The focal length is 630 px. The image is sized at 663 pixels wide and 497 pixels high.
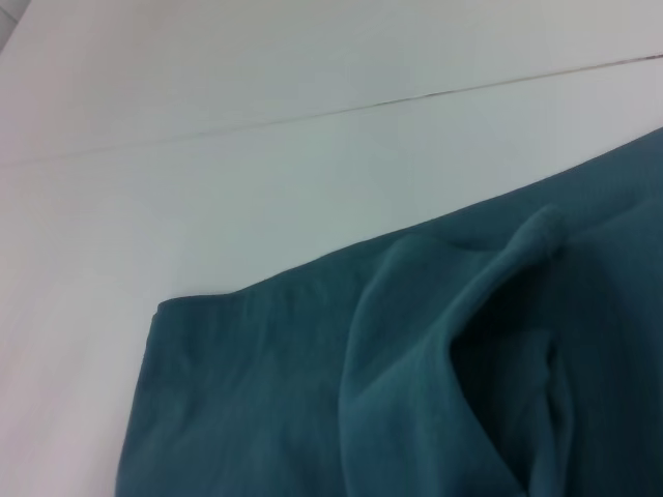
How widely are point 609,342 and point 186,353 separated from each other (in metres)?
0.203

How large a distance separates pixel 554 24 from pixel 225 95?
0.231 metres

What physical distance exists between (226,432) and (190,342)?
64mm

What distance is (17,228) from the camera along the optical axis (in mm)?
516

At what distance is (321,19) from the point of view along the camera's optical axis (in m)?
0.439

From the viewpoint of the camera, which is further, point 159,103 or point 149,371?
point 159,103

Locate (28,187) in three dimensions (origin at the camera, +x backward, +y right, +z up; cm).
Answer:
(-54.2, -26.4, 5.4)

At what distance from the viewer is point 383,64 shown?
380 mm

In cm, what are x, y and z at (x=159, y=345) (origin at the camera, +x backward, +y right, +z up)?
(-33.5, -9.5, -5.0)

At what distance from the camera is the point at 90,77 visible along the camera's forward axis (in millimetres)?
588

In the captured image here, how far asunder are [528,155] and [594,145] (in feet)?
0.093

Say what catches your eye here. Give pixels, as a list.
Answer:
- blue shirt [414,384]

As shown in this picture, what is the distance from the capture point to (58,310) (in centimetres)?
42.8

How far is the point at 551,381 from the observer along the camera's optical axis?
21.6cm

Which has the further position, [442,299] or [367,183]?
[367,183]

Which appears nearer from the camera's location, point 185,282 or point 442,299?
point 442,299

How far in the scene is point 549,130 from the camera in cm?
29.5

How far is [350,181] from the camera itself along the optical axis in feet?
1.135
